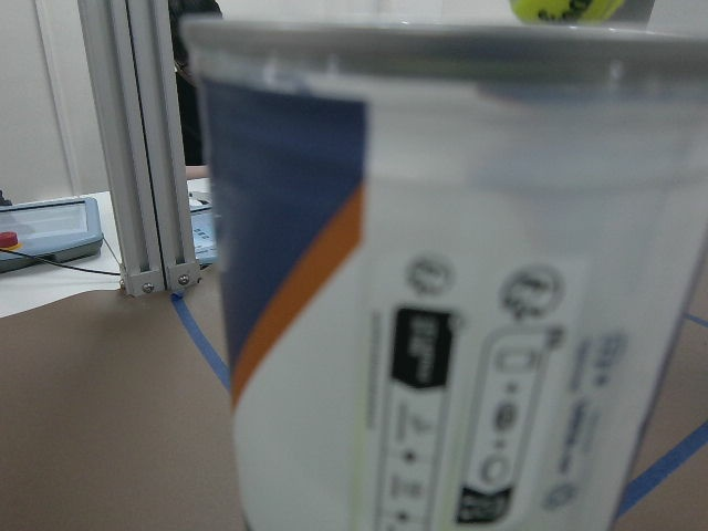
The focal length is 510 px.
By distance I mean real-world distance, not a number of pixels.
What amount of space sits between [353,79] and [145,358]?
0.332 metres

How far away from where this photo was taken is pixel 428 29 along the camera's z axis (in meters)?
0.128

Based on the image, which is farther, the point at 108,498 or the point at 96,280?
the point at 96,280

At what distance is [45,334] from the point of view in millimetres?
422

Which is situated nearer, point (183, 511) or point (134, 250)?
point (183, 511)

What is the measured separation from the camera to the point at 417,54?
0.130m

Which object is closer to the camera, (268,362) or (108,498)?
(268,362)

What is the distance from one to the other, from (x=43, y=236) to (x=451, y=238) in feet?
2.746

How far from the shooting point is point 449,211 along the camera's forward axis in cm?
13.3

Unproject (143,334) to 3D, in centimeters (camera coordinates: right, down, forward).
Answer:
(-17.5, 5.6, 42.7)

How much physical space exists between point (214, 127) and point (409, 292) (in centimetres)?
8.4

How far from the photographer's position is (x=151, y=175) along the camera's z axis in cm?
44.5

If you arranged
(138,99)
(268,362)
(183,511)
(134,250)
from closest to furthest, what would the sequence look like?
(268,362) < (183,511) < (138,99) < (134,250)

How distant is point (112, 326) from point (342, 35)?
1.251 feet

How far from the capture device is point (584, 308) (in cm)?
16.0

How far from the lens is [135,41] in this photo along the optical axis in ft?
1.309

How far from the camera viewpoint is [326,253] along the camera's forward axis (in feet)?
0.456

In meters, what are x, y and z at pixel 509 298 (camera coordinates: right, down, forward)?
(0.043, 0.008, 0.143)

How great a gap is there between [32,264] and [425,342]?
2.609 feet

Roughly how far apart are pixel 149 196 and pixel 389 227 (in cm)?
36.9

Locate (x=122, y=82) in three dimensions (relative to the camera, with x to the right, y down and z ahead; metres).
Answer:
(-0.184, -0.147, 0.406)

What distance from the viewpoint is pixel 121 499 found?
28.2 centimetres

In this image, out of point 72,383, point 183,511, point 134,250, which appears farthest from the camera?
point 134,250
